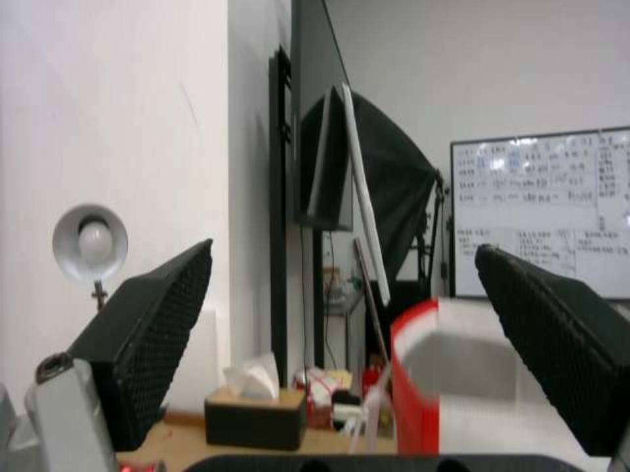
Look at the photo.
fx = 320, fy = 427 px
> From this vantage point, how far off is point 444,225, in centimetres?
About 234 cm from the camera.
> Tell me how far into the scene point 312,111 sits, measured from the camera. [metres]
0.91 m, roughly.
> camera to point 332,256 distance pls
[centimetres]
246 cm or so.
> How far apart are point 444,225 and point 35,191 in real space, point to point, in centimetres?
Somewhere around 229 cm.
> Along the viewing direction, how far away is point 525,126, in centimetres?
Around 228 cm.
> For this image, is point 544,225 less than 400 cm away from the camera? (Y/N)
Y.
